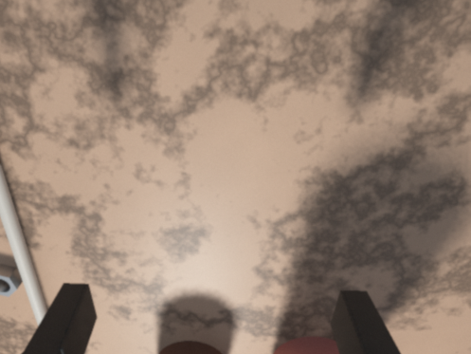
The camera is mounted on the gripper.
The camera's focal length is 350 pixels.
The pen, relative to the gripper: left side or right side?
Left.

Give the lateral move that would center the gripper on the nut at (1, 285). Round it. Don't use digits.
Left by twelve centimetres.

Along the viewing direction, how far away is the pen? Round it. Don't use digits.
Eighteen centimetres.

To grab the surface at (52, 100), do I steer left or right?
Left.

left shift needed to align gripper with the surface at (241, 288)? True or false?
False.

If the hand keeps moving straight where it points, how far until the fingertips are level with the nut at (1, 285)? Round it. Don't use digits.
Five centimetres.

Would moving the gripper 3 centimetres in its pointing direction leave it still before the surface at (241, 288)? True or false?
True.

